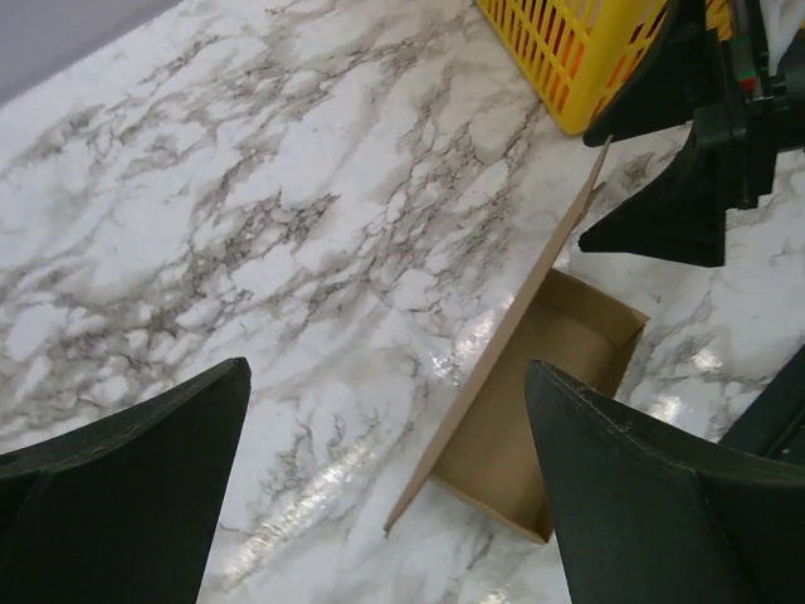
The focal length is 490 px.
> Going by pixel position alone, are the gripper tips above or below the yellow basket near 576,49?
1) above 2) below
2
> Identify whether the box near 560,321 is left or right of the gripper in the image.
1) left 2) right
2
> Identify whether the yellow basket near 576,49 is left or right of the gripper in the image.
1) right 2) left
1
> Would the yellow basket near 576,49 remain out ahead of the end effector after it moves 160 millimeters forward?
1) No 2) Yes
2
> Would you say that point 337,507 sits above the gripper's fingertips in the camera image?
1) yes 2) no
2
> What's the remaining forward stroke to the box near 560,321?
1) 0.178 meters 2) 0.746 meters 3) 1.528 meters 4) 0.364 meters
1
